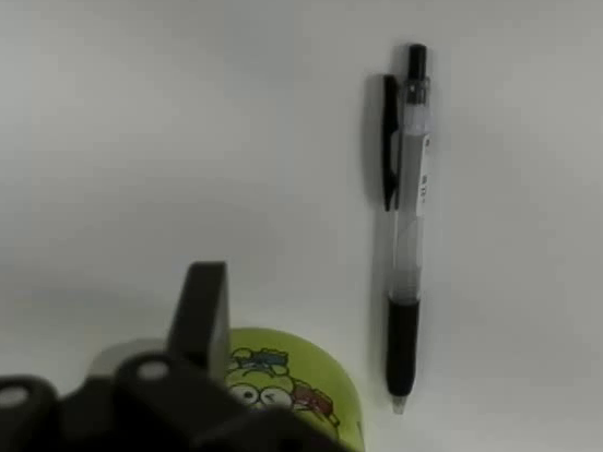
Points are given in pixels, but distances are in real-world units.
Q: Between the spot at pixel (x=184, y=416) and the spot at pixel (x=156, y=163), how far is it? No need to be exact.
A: ~7 in
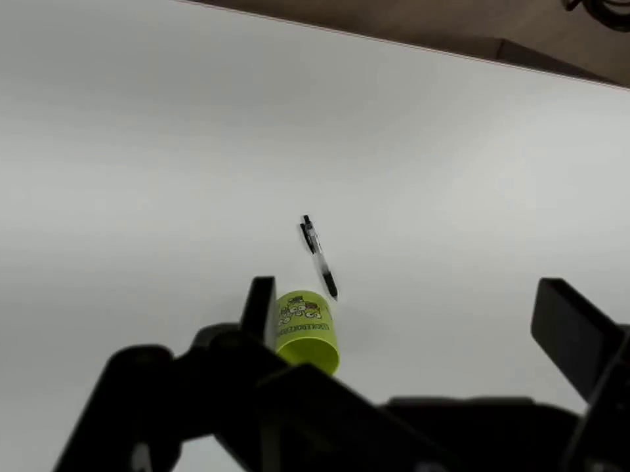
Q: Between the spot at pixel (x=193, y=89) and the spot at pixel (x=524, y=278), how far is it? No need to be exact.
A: ~20 in
